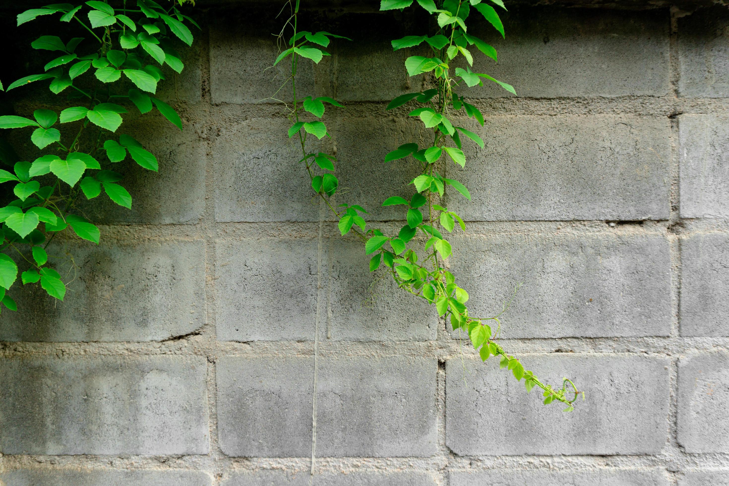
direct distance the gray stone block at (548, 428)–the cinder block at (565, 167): 46 cm
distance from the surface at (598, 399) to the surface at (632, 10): 68 cm
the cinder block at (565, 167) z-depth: 89 cm
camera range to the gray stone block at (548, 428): 91 cm
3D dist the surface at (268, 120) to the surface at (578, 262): 60 cm
